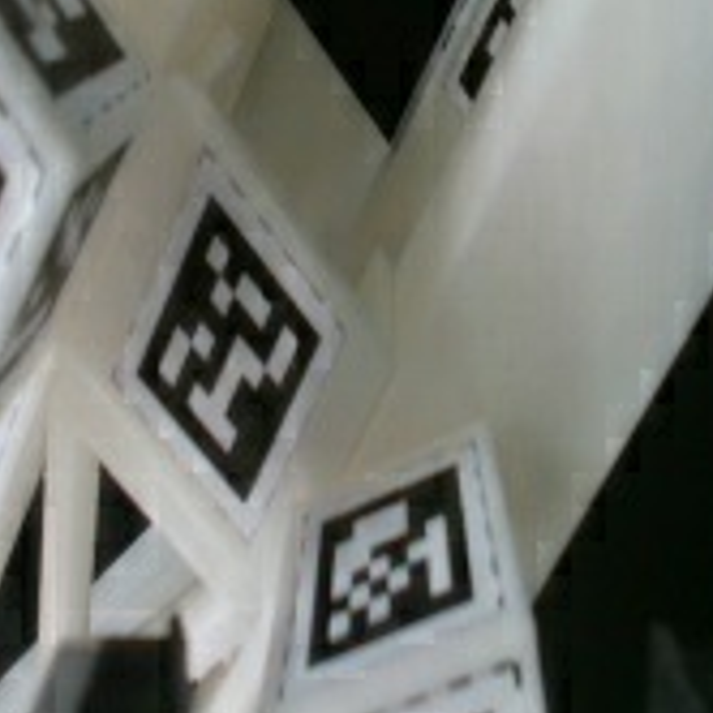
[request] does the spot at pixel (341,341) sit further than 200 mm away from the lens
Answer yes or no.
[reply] no
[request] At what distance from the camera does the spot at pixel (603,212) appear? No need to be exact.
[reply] 98 mm, roughly.
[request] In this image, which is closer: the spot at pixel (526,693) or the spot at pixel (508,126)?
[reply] The spot at pixel (526,693) is closest.
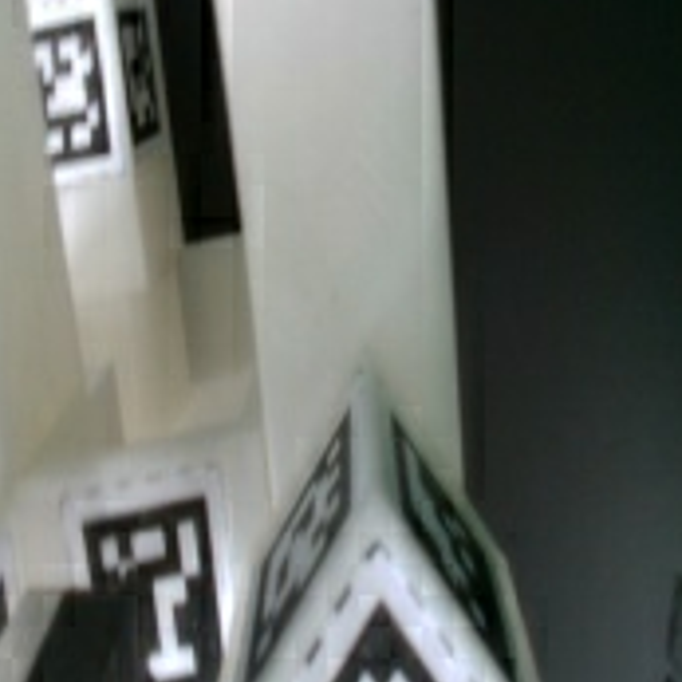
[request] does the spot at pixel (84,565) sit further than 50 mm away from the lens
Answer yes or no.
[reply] yes
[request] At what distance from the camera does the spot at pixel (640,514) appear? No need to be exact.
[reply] 211 mm, roughly.
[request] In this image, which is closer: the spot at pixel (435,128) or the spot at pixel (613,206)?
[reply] The spot at pixel (435,128) is closest.
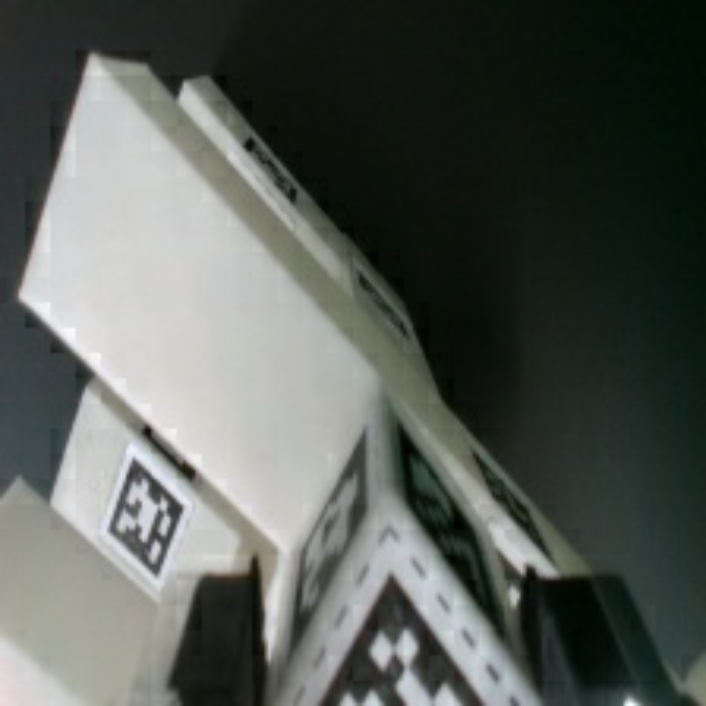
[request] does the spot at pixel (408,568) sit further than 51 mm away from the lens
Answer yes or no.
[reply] yes
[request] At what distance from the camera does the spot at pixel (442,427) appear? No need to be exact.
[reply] 105 mm, roughly.
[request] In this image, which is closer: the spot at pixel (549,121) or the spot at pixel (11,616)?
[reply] The spot at pixel (11,616) is closest.
